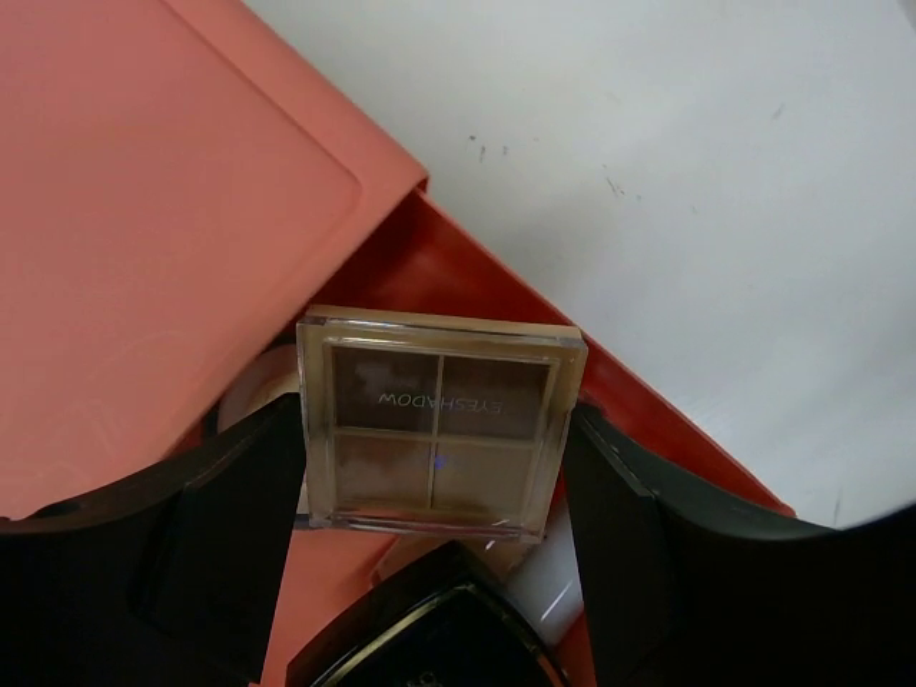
Which thirds line would the orange drawer box at pixel (143, 215) have to cross the centre of the frame to reach: left or right?
Answer: Right.
Was the camera aimed too far left to have the orange drawer box at pixel (143, 215) centred?
Answer: No.
